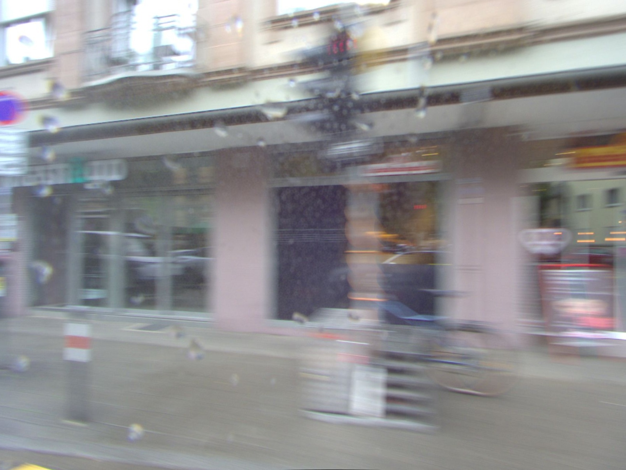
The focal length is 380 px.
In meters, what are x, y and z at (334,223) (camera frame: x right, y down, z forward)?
(0.34, -0.17, 5.93)

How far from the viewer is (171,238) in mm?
7121

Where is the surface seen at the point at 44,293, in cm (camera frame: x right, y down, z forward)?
(-569, 120, 840)

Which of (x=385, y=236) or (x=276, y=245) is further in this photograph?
(x=385, y=236)

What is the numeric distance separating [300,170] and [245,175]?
2173 mm

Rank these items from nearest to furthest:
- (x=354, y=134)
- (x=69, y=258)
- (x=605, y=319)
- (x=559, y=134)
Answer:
(x=354, y=134) < (x=605, y=319) < (x=559, y=134) < (x=69, y=258)

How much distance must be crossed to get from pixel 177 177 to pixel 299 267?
15.6ft

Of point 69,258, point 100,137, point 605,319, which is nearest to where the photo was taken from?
point 605,319

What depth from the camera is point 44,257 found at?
8.39m

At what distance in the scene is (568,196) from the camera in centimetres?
1575

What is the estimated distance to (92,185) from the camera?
22.7ft

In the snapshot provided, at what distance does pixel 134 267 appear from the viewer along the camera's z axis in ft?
25.3

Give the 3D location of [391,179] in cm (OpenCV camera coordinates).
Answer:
(116, -78, 563)

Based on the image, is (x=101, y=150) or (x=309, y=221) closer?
(x=309, y=221)

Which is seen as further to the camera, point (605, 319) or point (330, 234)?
point (330, 234)

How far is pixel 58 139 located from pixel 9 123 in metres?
1.83

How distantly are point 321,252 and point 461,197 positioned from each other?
222 cm

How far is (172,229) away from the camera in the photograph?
7.10 meters

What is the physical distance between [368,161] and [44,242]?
26.5 ft

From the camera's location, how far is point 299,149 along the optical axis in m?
6.15

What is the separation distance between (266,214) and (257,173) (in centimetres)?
67

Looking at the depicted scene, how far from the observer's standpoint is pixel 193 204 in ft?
41.9

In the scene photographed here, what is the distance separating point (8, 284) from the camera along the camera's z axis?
9292 mm
